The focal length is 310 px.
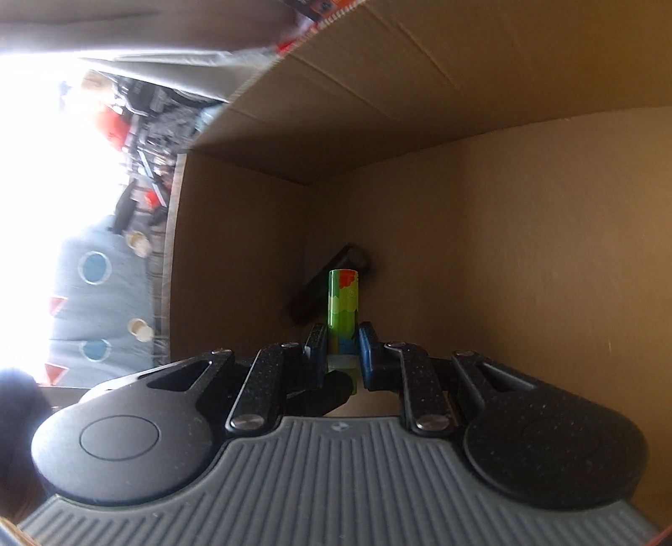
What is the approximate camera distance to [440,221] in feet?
0.59

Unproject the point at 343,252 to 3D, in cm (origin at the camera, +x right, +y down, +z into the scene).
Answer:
(0.1, -0.3, 21.9)

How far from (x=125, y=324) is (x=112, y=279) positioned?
32.6cm

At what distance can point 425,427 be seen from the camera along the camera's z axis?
56 mm

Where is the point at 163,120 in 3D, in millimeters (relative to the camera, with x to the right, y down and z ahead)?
(-906, -690, 1309)

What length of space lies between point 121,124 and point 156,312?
130.5 centimetres

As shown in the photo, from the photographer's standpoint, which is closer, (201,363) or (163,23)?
(201,363)

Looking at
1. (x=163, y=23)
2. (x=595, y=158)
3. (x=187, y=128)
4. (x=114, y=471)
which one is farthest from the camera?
(x=187, y=128)

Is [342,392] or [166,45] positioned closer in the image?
[342,392]

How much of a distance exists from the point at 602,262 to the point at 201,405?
170mm

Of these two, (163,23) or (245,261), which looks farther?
(163,23)

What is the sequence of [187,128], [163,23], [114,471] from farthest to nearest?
[187,128] → [163,23] → [114,471]

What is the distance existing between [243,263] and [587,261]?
21.3cm

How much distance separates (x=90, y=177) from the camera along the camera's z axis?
5.236 feet

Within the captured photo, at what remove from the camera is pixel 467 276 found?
0.548 ft

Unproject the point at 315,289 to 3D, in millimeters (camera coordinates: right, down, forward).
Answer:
(-19, 24, 231)

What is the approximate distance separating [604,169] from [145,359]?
7.982 feet

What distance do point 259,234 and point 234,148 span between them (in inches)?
2.63

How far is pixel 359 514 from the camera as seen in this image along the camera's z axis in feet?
0.12

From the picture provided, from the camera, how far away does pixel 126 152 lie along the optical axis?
4.651 feet

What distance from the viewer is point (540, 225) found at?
13.8cm

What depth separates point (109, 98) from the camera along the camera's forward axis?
1387 millimetres

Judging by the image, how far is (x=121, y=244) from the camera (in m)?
1.77
